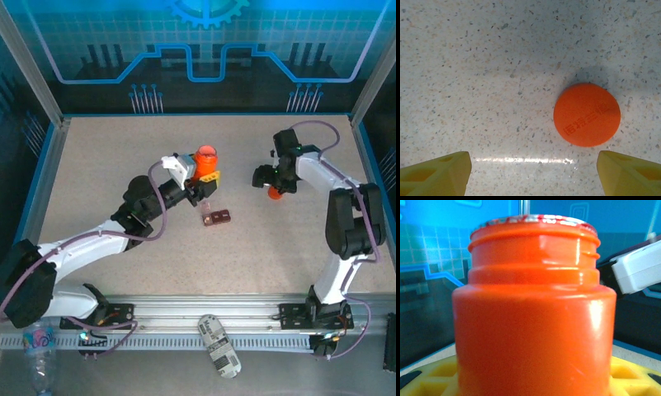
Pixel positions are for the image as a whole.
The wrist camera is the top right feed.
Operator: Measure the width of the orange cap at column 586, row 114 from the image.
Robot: Around 50 millimeters, I'd say.
